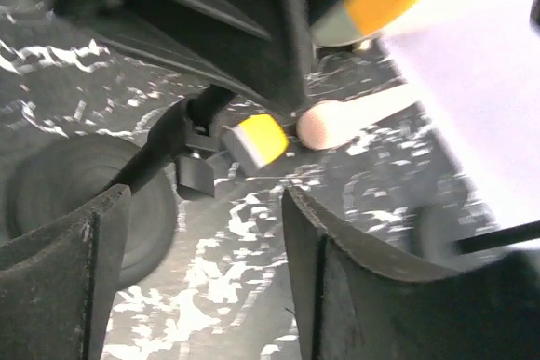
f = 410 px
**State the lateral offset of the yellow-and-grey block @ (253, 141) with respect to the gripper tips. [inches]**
right: 1.3 inches

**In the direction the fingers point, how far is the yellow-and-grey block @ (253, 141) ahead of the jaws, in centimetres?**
14.8 centimetres

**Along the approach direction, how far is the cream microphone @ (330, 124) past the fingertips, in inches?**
7.3 inches

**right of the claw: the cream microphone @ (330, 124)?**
yep

